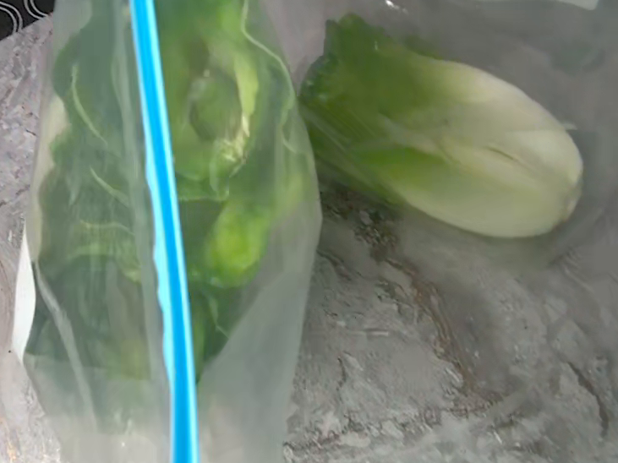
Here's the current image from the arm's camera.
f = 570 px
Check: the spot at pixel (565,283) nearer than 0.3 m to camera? no
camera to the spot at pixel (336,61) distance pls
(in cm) About 38.1 cm from the camera.
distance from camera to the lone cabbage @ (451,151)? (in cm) Close to 36.9 cm.
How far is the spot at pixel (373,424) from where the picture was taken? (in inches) Approximately 14.4 in.
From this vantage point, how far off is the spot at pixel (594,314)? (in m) The depth is 0.393 m.
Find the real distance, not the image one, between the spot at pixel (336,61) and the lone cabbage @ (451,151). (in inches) Roughly 3.5 in in a straight line.
